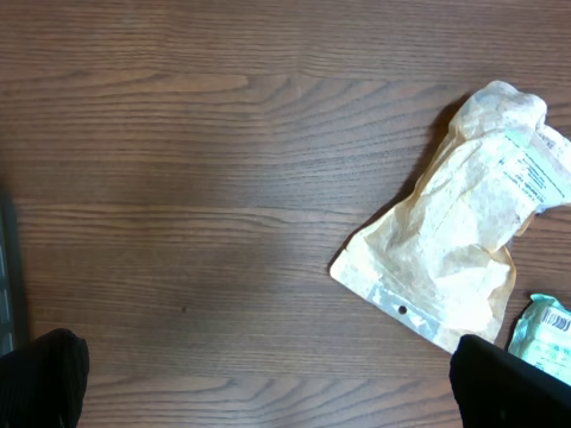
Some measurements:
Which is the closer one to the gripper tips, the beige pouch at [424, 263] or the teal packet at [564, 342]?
the beige pouch
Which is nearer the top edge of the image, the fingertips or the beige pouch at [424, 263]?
the beige pouch at [424, 263]
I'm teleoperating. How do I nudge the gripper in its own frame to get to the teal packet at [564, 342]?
10.7 inches right, 7.3 inches down, 7.5 inches forward
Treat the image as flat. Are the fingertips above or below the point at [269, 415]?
above
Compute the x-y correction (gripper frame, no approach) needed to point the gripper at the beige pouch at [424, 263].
5.4 inches right, 4.3 inches down
